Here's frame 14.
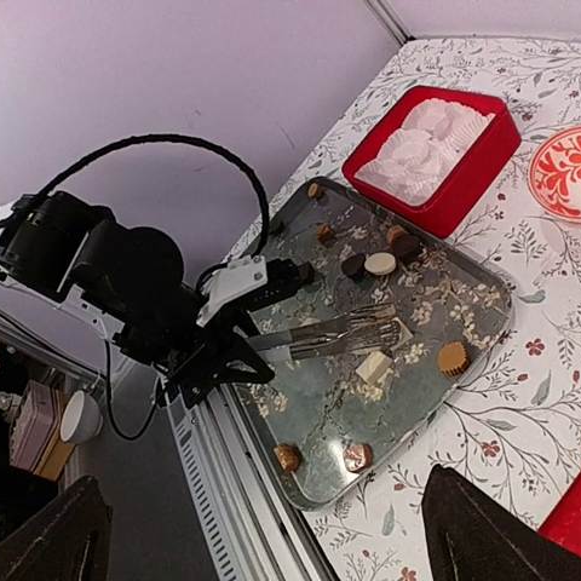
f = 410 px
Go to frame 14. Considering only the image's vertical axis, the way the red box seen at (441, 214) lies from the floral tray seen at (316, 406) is up.
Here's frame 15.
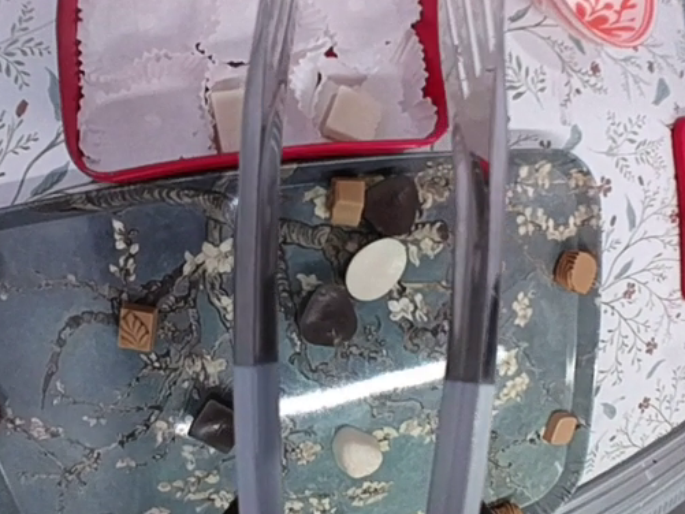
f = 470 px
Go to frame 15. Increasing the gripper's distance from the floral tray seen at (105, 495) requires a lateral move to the right.
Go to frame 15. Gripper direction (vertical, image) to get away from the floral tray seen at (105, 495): up.
